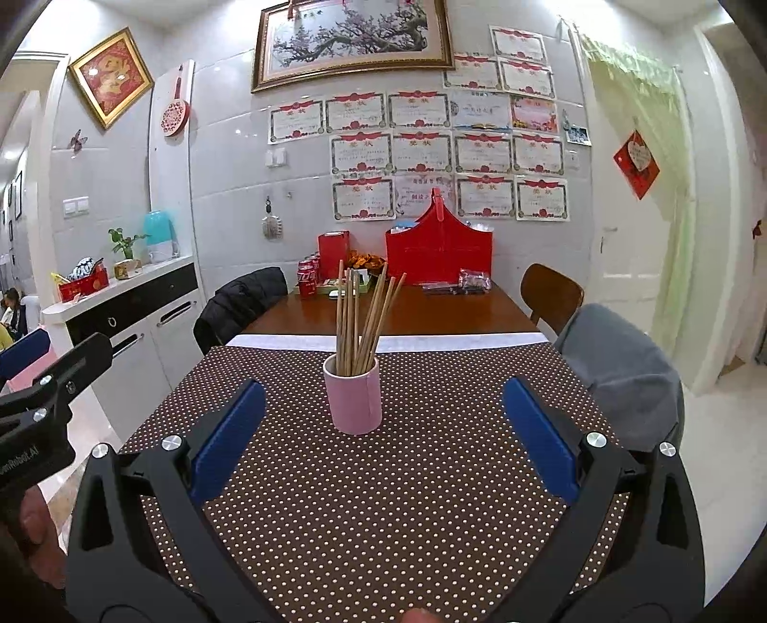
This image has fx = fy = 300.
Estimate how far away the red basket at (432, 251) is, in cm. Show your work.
True size ≈ 40.4 cm
Edge pixels: (386, 237), (491, 234)
Size in pixels = √((491 - 386)² + (237 - 234)²) = 105 px
Depth = focal length · true size / size in pixels = 300 · 40.4 / 105 = 115.4 cm
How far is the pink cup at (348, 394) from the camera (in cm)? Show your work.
True size ≈ 7.6 cm
Edge pixels: (327, 396), (380, 392)
Size in pixels = √((380 - 327)² + (396 - 392)²) = 53 px
Depth = focal length · true size / size in pixels = 300 · 7.6 / 53 = 43.0 cm
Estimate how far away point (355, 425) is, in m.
0.41
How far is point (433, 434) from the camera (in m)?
0.41
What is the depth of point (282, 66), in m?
1.05
